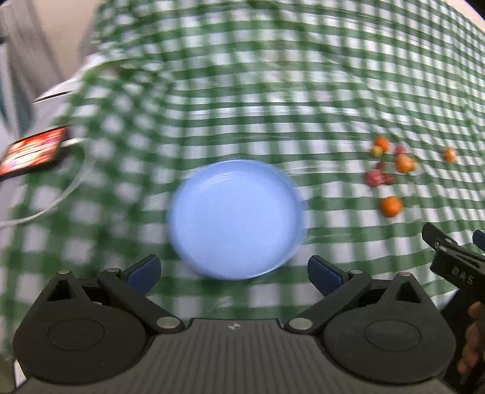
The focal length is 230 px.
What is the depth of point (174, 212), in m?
0.32
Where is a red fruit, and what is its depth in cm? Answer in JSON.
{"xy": [374, 178], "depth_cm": 35.3}
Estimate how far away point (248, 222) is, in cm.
33.5
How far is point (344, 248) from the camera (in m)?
0.30
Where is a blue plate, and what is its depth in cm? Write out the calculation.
Pixel: (236, 225)
Edge pixels: (168, 220), (303, 220)
Span in the image = 303 - 168 = 135 px
True span ≈ 19.6 cm
Depth = focal length · true span / span in the image = 230 · 19.6 / 135 = 33.4 cm
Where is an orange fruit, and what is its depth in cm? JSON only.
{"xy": [391, 205], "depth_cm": 31.6}
